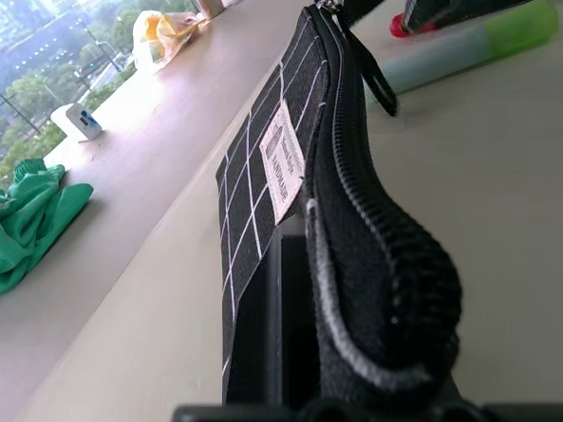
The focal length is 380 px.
Need to know if point column 242, row 190 is further from the camera than point column 24, row 229. (yes/no)
Answer:
no
How far into the scene is point column 468, row 46, counting from the camera? Round it. Write numbers in words.
Answer:
twenty centimetres
Does point column 398, row 69 lie beyond 10 centimetres of the camera? (yes/no)
Answer:
yes
Can you tell how far point column 204, row 185 is from the camera? Round it. Write numbers in words.
Answer:
twenty-four centimetres
What is the Euclidean distance between point column 242, row 190 and point column 398, row 69? Round it. Write numbers in words.
Answer:
twelve centimetres
closest to cam between point column 398, row 75 and point column 466, row 396?
Answer:
point column 466, row 396
what's the real distance point column 24, row 229 to point column 466, row 396
Round it. Write numbers in words.
Answer:
thirty-four centimetres
